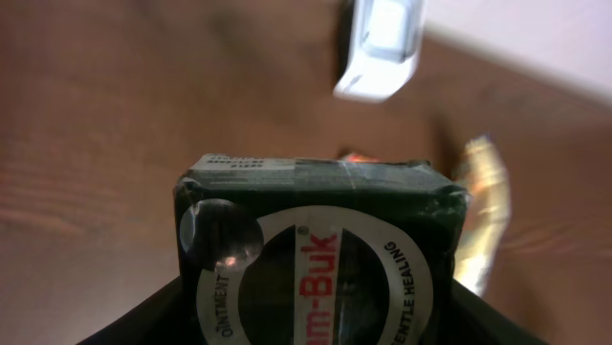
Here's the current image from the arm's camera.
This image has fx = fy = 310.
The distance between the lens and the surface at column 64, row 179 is 29.5 cm.
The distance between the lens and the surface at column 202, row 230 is 6.3 cm.
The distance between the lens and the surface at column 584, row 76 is 60.0 cm.
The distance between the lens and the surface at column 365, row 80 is 38.7 cm.
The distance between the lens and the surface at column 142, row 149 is 32.5 cm.
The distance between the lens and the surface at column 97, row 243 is 29.6 cm.
